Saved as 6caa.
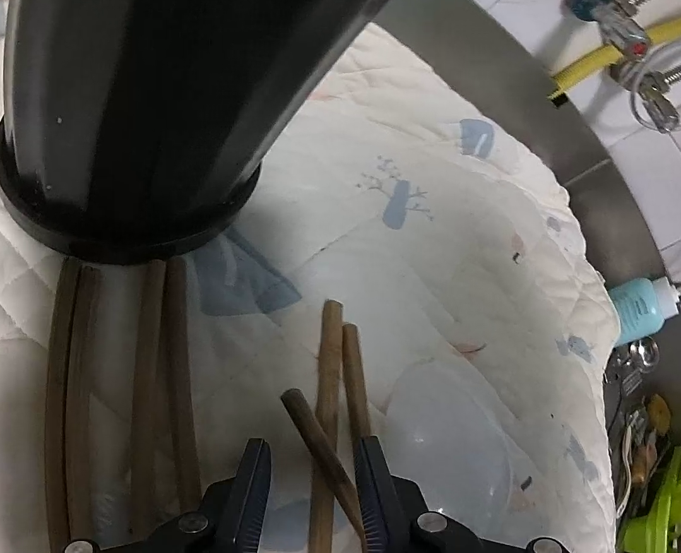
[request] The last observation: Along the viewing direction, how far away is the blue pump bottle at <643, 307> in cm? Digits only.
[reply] 34.8
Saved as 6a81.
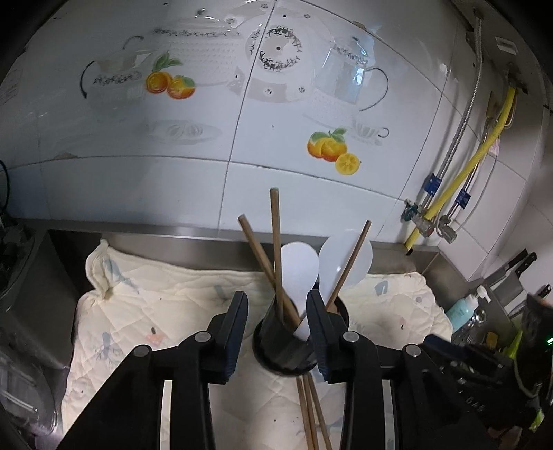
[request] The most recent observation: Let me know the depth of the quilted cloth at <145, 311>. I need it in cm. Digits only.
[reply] 28.1
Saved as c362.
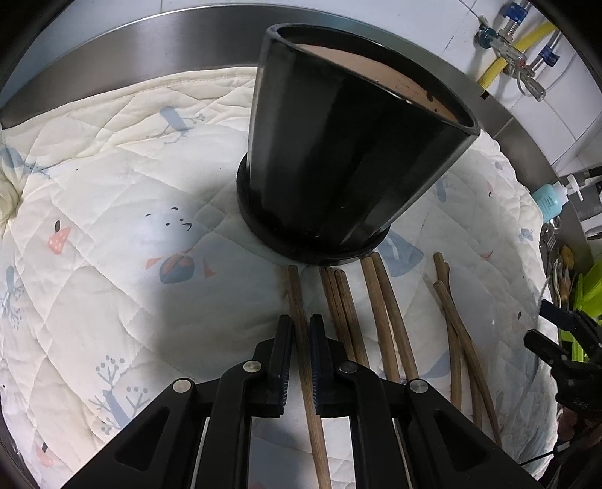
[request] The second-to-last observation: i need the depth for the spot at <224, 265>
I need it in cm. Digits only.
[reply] 33.7
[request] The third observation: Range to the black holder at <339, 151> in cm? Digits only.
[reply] 7.1
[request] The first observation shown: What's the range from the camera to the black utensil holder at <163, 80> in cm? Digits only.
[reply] 6.8
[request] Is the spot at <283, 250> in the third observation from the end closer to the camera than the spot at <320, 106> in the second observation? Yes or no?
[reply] yes
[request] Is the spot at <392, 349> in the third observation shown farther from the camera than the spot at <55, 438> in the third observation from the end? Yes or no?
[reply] yes
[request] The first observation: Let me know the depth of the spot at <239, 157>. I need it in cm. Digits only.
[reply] 11.3
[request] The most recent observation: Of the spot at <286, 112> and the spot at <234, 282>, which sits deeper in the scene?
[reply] spot at <234, 282>
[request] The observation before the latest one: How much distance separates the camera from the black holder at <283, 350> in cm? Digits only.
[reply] 23.8
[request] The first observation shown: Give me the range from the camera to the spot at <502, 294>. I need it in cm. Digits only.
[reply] 26.2
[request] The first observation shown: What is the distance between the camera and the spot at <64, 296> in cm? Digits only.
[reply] 10.0
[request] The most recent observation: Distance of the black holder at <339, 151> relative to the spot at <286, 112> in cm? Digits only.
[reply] 2.3
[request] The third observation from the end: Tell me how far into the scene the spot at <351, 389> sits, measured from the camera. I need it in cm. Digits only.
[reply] 15.0
